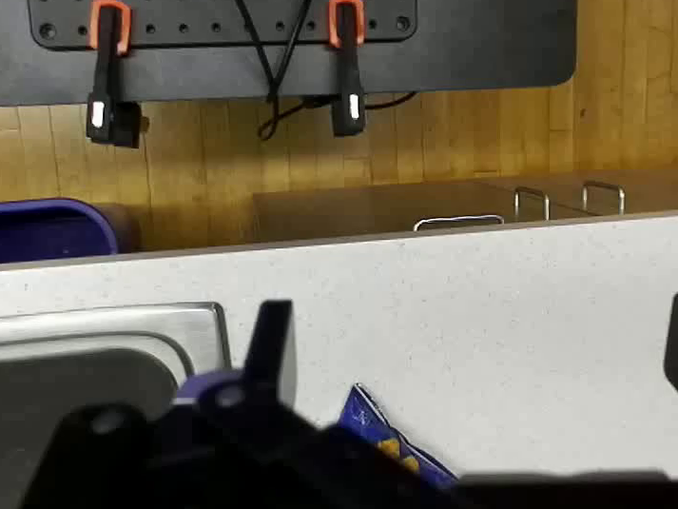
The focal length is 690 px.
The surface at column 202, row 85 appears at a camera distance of 56.7 cm.
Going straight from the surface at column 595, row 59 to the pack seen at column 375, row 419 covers 118.5 cm.
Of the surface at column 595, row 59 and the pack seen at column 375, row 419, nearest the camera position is the pack seen at column 375, row 419.
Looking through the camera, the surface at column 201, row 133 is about 144.6 cm away.
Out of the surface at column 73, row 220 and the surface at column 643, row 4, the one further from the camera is the surface at column 643, row 4.
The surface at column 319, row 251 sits 62.9 cm from the camera.
